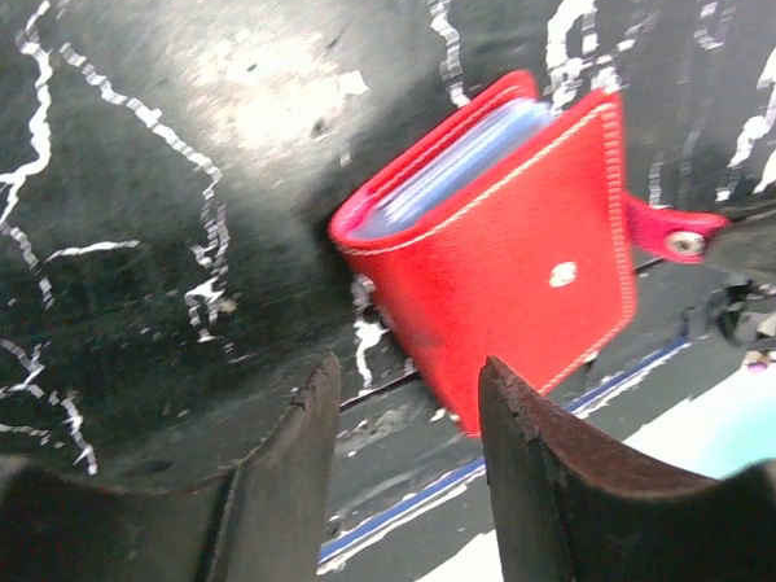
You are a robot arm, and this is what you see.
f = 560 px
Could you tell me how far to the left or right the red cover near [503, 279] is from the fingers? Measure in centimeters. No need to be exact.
3 right

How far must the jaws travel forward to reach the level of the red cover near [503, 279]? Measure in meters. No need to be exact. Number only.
0.02

